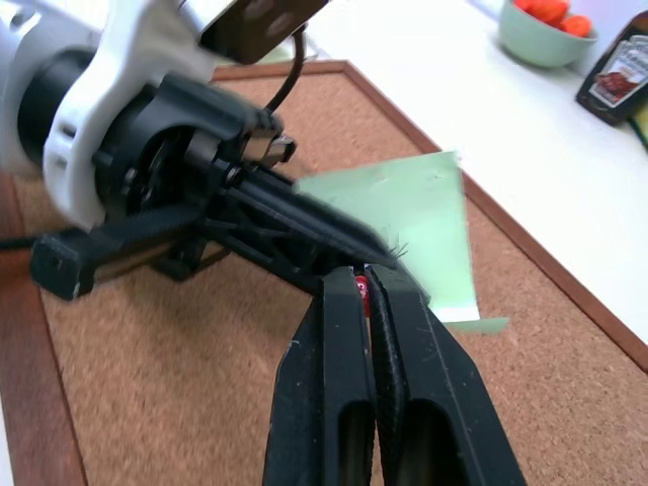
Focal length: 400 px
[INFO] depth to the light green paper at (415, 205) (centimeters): 13.5
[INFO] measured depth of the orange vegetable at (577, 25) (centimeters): 52.7
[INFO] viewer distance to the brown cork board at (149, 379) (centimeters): 15.5
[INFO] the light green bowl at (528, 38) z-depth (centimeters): 51.2
